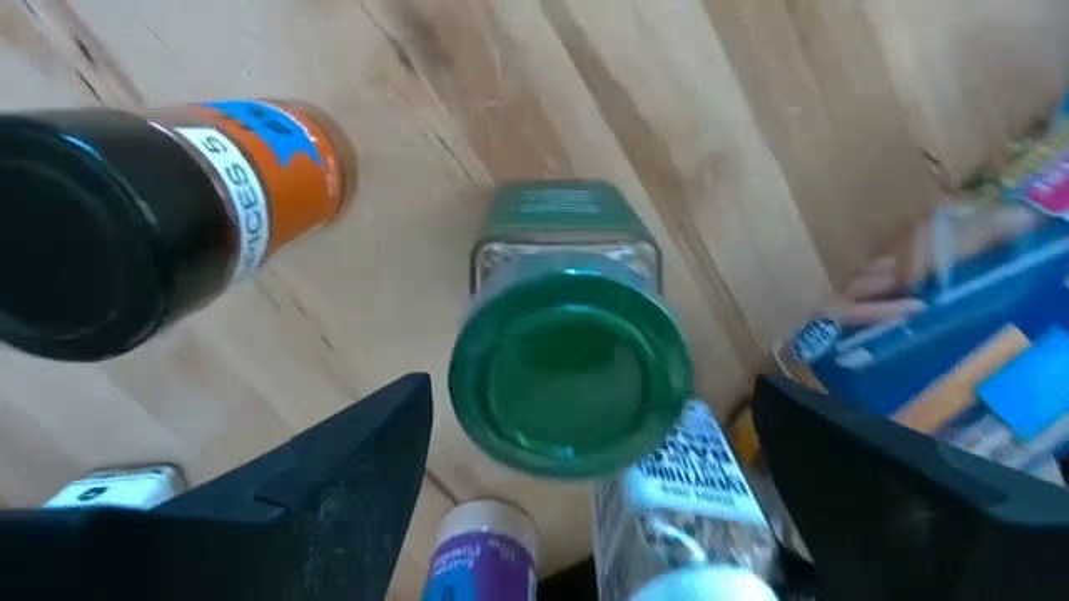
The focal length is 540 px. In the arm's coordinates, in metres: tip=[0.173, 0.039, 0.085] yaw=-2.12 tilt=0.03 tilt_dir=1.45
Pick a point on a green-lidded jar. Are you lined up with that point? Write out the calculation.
Green-lidded jar: at (570, 368)
Going straight down, the gripper lands at: (598, 398)
Gap right in the image ≈ -0.006 m
Gap up in the image ≈ 0.009 m
Image right, in the arm's axes = (cos(yaw), sin(yaw)) = (cos(-2.12), sin(-2.12)) = (-0.522, -0.853)
Image up, in the arm's axes = (-sin(yaw), cos(yaw)) = (0.853, -0.522)
Move = gap right × image right + gap up × image up = -0.006 × (-0.522, -0.853) + 0.009 × (0.853, -0.522) = (0.011, 0.000) m
New position = tip + move = (0.173, 0.039) + (0.011, 0.000) = (0.184, 0.039) m
Distance to move = √(0.011² + 0.000²) = 0.011 m
Lined up (within 0.02 m)? 0.011 < 0.02, so yes
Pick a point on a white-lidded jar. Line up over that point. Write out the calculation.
White-lidded jar: at (485, 558)
Going straight down, the gripper lands at: (598, 398)
Gap right in the image ≈ -0.036 m
Gap up in the image ≈ -0.115 m
Image right, in the arm's axes = (cos(yaw), sin(yaw)) = (cos(-2.12), sin(-2.12)) = (-0.522, -0.853)
Image up, in the arm's axes = (-sin(yaw), cos(yaw)) = (0.853, -0.522)
Move = gap right × image right + gap up × image up = -0.036 × (-0.522, -0.853) + (-0.115) × (0.853, -0.522) = (-0.079, 0.091) m
New position = tip + move = (0.173, 0.039) + (-0.079, 0.091) = (0.094, 0.130) m
Distance to move = √((-0.079)² + 0.091²) = 0.121 m
Lined up to begin with (within 0.02 m)? 0.121 ≥ 0.02, so no
